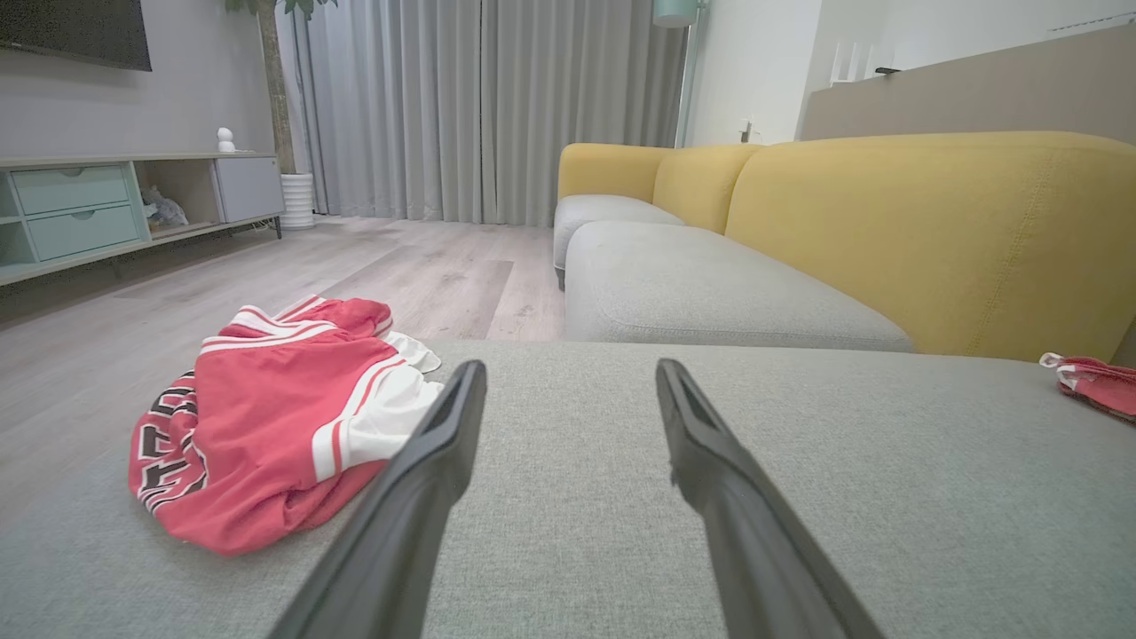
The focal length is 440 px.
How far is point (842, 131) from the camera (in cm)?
147.4
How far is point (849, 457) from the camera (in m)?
0.30
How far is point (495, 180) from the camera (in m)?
3.52
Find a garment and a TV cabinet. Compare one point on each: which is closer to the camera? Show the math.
Garment: at (266, 417), depth: about 26.5 cm
TV cabinet: at (107, 203), depth: about 151.8 cm
Compare the depths: 26.5 < 151.8
Closer to the camera: garment
